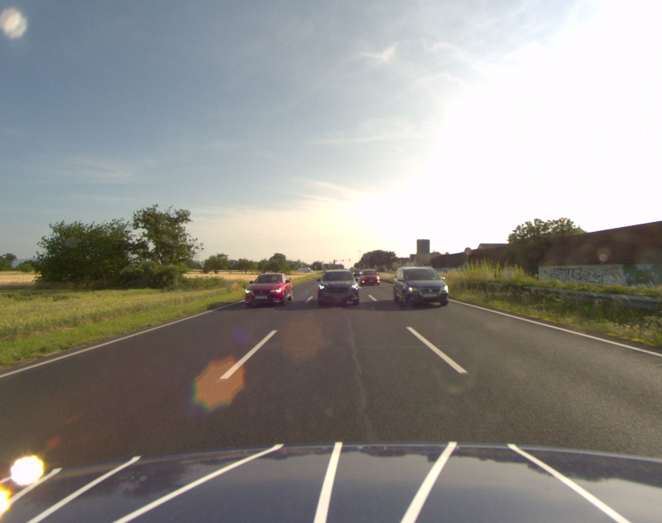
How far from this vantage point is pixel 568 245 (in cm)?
4412

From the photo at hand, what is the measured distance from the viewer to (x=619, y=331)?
7.75m

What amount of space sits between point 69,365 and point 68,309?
35.4ft

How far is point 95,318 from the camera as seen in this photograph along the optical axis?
1361 cm

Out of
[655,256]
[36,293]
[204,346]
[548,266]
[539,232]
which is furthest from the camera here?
[539,232]

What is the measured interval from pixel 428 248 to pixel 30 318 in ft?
92.3

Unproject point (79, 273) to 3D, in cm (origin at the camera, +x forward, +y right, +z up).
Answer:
(3642, -2661, -133)

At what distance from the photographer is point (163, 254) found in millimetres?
34559

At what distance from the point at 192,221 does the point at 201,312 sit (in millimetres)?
25675

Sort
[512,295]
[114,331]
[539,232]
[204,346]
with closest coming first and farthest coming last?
[204,346], [114,331], [512,295], [539,232]

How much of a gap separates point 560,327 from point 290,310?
32.0ft

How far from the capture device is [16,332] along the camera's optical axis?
408 inches

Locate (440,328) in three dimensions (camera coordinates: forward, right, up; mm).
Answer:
(9250, 3042, -1873)

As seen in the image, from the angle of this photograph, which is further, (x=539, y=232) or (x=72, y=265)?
(x=539, y=232)

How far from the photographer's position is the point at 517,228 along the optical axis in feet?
171

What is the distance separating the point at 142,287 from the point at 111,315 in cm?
2033

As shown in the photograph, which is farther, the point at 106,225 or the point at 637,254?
the point at 106,225

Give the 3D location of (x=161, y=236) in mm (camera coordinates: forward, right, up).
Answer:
(32327, -15911, 2309)

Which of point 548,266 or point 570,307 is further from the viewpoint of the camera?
point 548,266

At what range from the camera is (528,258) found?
48479 mm

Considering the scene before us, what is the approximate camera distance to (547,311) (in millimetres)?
10717

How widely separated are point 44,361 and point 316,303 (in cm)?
1172

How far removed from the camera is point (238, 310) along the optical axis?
1513cm
